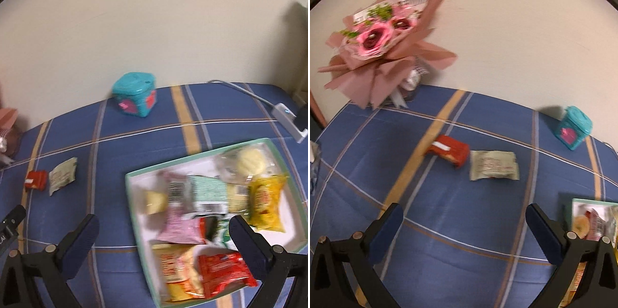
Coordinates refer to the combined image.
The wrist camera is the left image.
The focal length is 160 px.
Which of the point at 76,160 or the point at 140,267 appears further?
the point at 76,160

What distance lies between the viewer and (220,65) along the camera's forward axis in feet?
1.209

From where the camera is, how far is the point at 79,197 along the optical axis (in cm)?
27.8

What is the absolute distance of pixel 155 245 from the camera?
0.205 m

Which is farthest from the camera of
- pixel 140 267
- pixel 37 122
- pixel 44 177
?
pixel 37 122

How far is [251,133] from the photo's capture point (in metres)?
0.301

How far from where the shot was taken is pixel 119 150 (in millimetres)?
320

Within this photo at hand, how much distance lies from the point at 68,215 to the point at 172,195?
0.213m

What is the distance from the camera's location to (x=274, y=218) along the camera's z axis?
0.168 meters

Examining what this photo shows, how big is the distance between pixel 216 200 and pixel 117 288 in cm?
21.7

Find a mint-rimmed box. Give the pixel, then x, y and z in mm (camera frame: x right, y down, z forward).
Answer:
(294, 199), at (266, 78, 196)

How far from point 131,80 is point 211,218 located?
1.026 feet

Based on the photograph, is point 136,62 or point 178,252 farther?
point 136,62

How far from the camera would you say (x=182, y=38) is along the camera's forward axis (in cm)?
30.6

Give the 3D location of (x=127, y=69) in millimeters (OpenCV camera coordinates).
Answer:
(-74, -226, 368)

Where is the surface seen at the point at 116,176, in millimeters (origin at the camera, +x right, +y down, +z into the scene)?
(-72, 42, 291)

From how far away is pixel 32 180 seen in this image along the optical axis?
29.2cm

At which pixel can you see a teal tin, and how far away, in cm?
(134, 97), 31.0 cm

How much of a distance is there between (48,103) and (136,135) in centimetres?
32.9
